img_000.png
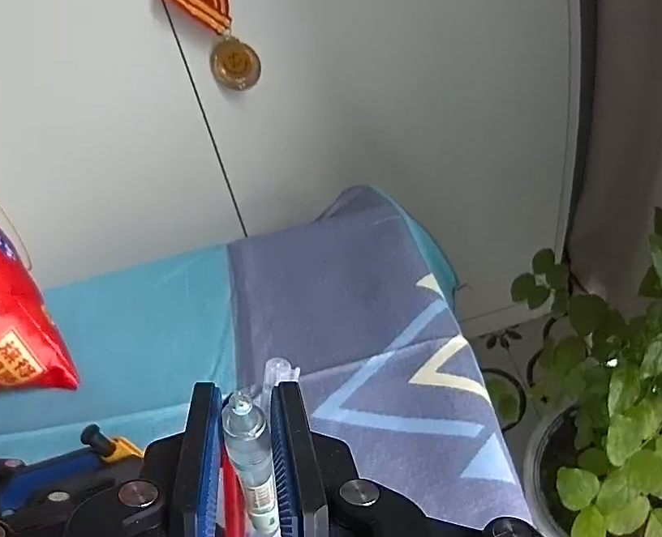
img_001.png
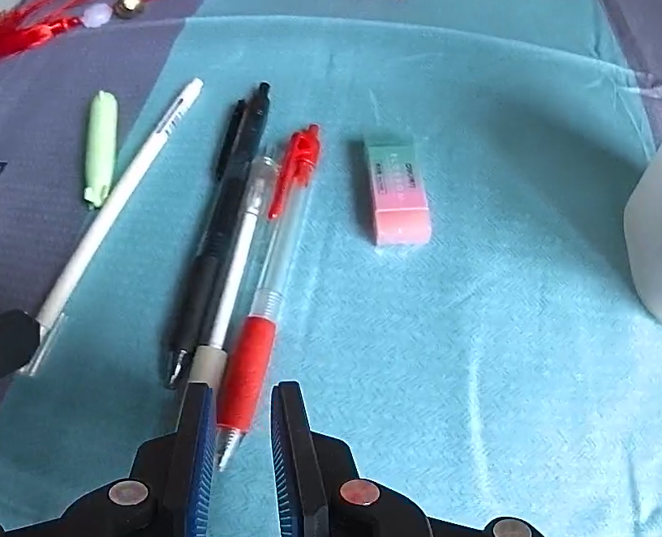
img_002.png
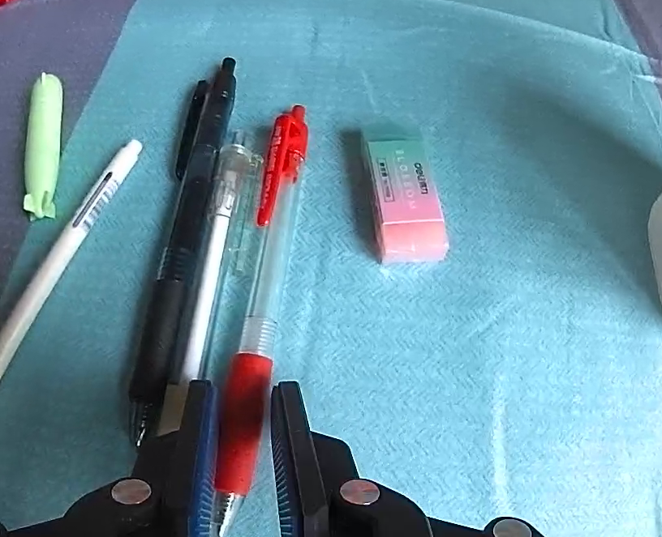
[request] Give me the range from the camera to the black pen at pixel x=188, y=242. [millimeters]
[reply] 144
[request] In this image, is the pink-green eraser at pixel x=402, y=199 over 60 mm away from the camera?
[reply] Yep.
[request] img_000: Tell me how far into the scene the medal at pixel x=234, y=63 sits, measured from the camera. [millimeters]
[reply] 530
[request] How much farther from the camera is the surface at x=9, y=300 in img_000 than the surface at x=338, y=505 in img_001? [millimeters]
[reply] 248
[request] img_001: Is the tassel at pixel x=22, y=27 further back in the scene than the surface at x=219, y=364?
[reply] Yep.
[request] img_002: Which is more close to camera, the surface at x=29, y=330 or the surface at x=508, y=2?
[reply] surface at x=29, y=330
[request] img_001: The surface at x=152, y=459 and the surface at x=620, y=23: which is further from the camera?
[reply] surface at x=620, y=23
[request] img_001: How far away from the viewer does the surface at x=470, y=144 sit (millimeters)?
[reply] 203
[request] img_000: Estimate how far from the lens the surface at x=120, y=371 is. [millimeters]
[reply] 363
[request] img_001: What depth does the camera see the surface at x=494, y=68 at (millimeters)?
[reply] 224
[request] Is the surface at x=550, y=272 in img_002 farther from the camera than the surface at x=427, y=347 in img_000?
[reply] Nope.
